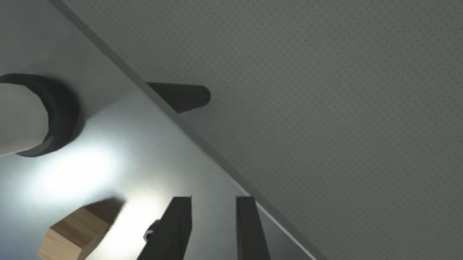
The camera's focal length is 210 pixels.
> Find the left/right offset of the spot at pixel (12, 205) relative to the tips of the gripper. [centimeters] Leave out the unit. Positive means right.
-26.7
> How far laterally do the gripper fingers have to travel to be aligned with the block (centimeters)? Leave out the unit. Use signs: + is right.
-15.3
> How far sideways, vertically and forward or back is the spot at pixel (158, 157) from the tool tip (centimeters)? Leave out the unit. Count right and down and forward as positive.
(-6.7, -1.2, 9.6)
> How far to go forward till I'm level with the block (centimeters)? Leave out the unit.
7.7
> Report the depth value at the spot at pixel (229, 218). [centimeters] Leave out the unit.
23.3
> In which lateral direction, left or right, does the spot at pixel (229, 218) sit relative to the gripper?
right
